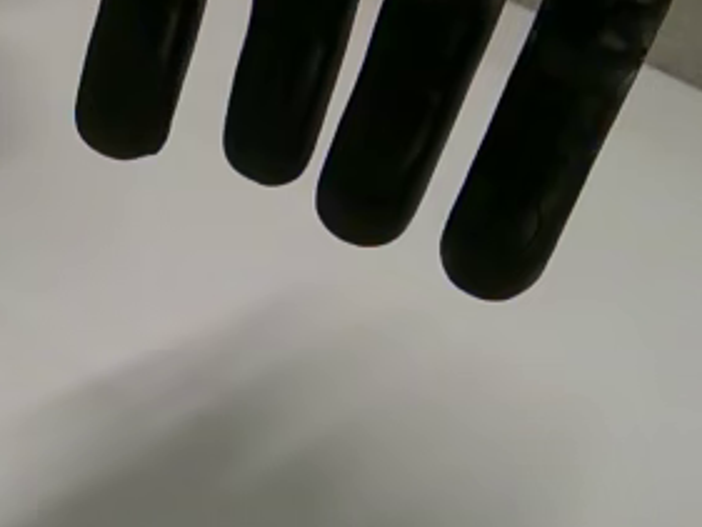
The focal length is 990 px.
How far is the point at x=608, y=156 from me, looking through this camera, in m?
Its depth is about 0.505 m.

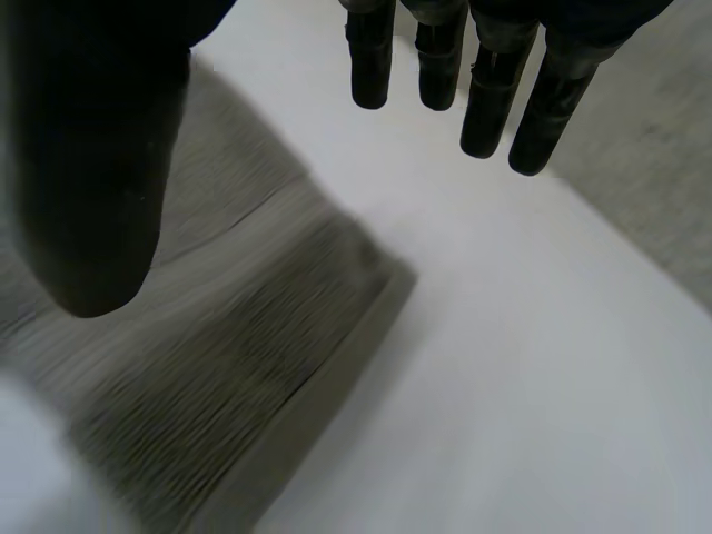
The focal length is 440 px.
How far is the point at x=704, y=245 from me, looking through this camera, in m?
Its depth is about 0.511 m.

